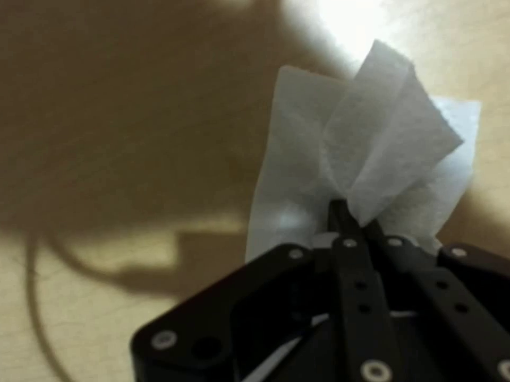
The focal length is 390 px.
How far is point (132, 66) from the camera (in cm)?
17.8
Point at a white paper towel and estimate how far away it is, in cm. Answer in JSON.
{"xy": [363, 138], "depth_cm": 16.1}
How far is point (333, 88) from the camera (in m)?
0.157
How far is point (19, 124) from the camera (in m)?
0.187
